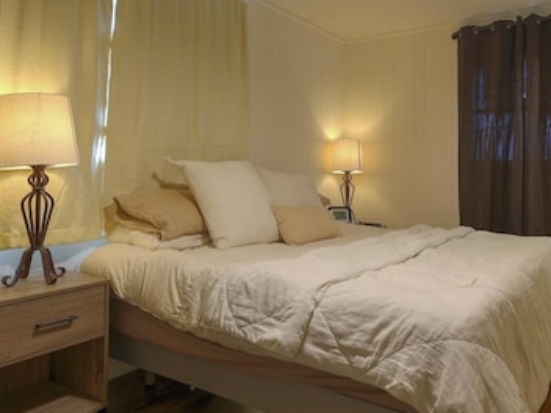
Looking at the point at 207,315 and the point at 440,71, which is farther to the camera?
the point at 440,71

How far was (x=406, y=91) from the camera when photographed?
4066 mm

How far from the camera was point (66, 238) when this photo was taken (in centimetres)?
235

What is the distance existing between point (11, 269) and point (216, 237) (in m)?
0.89

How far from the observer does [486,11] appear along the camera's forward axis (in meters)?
3.43

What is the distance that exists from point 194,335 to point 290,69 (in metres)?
2.51

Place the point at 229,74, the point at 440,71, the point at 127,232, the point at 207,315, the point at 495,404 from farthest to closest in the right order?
the point at 440,71
the point at 229,74
the point at 127,232
the point at 207,315
the point at 495,404

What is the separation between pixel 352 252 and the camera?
2139 millimetres

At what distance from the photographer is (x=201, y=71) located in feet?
9.75

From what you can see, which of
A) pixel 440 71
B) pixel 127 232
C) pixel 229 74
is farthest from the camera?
pixel 440 71

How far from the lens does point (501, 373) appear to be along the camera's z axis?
4.16ft

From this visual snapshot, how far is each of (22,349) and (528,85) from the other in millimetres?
3484

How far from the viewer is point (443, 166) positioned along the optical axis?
3893mm

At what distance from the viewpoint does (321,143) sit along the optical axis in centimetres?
420

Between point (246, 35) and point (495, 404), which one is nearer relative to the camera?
point (495, 404)

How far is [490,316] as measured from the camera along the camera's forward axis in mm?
1356

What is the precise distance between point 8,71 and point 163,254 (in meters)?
1.04

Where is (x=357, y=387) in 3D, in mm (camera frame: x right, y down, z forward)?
(268, 568, 1496)

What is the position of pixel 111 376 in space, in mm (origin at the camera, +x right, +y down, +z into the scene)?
(-847, 891, 2687)

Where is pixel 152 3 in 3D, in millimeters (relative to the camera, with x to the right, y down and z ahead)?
(-696, -1177, 2705)

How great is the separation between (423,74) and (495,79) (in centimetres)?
69

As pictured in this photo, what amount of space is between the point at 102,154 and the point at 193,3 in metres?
1.13

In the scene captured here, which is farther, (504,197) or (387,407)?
(504,197)
